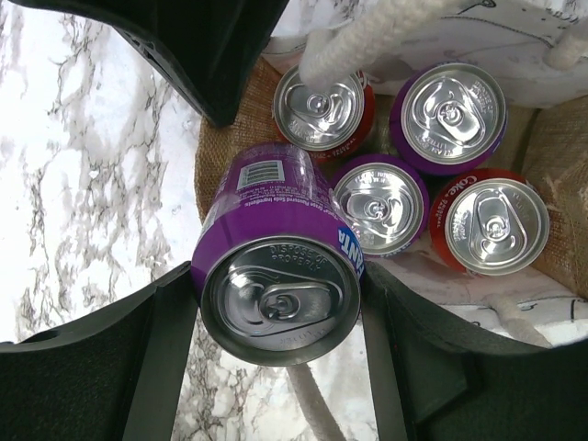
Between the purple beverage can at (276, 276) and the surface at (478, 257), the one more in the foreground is the purple beverage can at (276, 276).
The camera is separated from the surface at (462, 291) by 9.0 inches.
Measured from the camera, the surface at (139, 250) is 15.1 inches away.
